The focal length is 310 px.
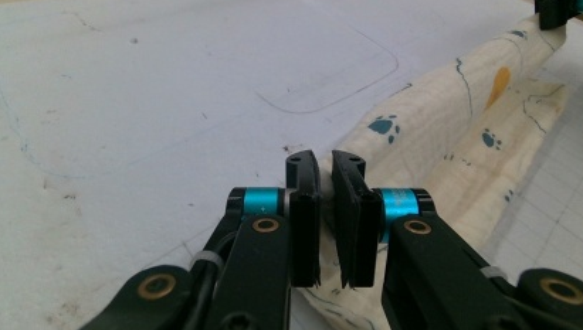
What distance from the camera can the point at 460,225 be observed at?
0.17 m

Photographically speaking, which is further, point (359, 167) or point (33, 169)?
point (33, 169)

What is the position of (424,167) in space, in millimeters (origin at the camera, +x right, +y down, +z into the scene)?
(72, 1, 165)

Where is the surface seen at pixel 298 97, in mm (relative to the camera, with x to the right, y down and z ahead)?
(5, -50, 224)

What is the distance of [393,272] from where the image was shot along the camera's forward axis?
69 mm

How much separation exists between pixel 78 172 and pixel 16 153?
3.4cm

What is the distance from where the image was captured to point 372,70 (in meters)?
0.26

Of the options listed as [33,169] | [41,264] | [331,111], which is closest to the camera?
[41,264]

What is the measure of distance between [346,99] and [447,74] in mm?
70

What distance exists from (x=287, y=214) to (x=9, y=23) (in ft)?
0.92

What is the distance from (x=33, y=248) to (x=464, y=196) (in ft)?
0.73

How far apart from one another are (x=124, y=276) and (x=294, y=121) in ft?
0.43

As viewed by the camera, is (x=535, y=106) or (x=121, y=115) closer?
(x=121, y=115)

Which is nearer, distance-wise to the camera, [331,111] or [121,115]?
[121,115]

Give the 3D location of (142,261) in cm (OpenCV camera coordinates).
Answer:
(-6.5, 4.2, 13.4)

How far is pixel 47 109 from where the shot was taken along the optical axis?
0.588 feet

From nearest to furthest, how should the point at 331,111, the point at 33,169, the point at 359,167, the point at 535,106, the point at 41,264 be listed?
1. the point at 359,167
2. the point at 41,264
3. the point at 33,169
4. the point at 331,111
5. the point at 535,106

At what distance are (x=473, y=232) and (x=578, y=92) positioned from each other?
241mm

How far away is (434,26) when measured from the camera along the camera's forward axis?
345mm

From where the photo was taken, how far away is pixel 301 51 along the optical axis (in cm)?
26.4

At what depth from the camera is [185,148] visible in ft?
0.58

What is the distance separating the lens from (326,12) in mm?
324

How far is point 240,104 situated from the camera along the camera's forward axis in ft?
0.69
